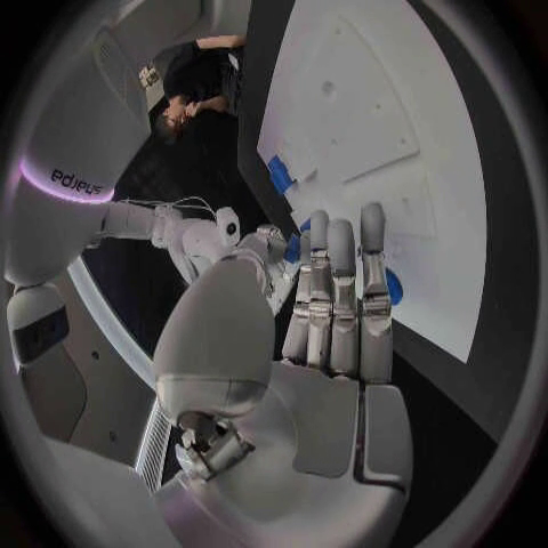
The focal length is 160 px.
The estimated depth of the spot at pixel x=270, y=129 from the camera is 9.2 in.
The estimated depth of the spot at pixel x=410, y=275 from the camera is 6.0 in.
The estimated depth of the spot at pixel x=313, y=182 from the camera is 9.3 in.
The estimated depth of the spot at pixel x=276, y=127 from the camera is 8.4 in.
